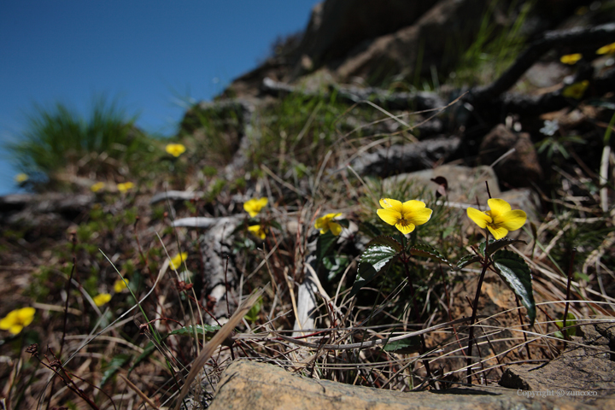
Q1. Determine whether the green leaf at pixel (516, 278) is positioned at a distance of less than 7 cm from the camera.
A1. nope

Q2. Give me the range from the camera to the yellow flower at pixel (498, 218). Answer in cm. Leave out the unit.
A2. 11.8

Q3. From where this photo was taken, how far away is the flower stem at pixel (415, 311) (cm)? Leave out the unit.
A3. 13.8

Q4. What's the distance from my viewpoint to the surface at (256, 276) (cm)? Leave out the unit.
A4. 20.6

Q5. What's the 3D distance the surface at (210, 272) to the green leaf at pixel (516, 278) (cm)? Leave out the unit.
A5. 15.9

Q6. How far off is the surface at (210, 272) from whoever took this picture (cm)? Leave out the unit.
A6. 20.0

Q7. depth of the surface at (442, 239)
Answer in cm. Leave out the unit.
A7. 17.5

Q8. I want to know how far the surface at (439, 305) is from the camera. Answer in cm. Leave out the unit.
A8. 16.1

